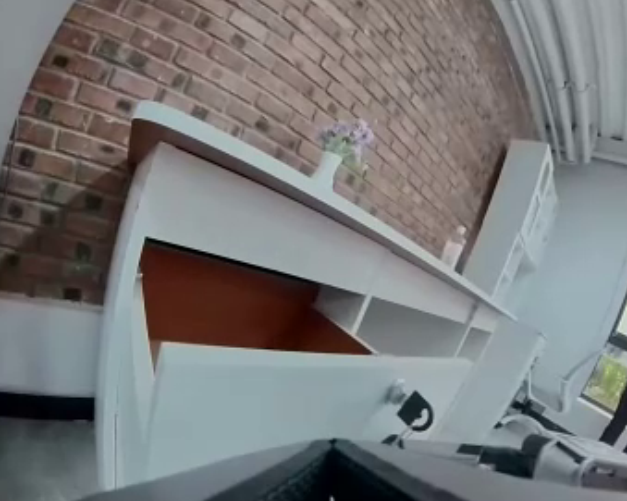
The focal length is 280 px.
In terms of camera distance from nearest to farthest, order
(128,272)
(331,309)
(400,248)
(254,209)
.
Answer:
1. (128,272)
2. (254,209)
3. (400,248)
4. (331,309)

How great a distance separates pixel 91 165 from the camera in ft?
1.896

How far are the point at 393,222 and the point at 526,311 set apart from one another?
6.507ft

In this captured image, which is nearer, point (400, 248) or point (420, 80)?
point (400, 248)

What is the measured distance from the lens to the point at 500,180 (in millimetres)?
1661

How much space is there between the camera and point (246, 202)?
26.9cm

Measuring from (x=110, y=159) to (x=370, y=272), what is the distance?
655 mm

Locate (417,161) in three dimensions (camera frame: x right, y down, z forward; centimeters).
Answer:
(46.3, -41.7, 123.6)

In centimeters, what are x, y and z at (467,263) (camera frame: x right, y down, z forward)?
(99.3, 5.8, 167.4)

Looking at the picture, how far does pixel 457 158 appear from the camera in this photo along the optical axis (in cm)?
142.5

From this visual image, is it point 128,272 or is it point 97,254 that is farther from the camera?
point 97,254

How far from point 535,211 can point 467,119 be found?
32.16 inches

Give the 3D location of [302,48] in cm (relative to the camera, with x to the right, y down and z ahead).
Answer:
(-4.0, -62.5, 80.4)

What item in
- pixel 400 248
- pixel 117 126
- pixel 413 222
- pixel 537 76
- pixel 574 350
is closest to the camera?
pixel 400 248

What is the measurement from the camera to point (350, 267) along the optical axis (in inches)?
14.65

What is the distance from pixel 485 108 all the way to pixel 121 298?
6.463ft

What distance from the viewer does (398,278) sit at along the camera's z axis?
46.3 centimetres

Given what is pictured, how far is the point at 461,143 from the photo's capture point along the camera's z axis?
1.414m

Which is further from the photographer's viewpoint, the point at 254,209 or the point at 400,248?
the point at 400,248

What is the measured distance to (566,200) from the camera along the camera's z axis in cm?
221.8

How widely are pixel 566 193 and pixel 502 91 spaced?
1511 mm

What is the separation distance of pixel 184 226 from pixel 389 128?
1.053 metres

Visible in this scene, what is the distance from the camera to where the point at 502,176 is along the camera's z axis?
5.437 feet
